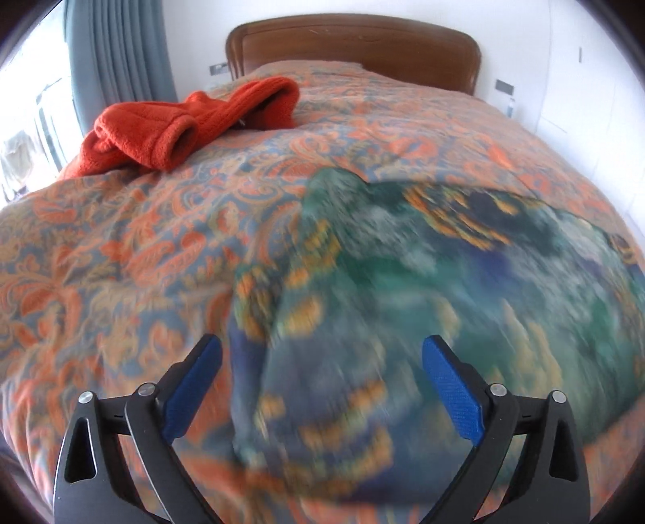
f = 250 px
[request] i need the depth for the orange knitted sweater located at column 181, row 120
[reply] 33 centimetres
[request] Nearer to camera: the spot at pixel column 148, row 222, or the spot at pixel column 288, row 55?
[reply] The spot at pixel column 148, row 222
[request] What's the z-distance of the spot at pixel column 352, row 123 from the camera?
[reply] 49 centimetres
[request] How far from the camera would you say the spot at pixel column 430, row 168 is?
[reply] 30 centimetres
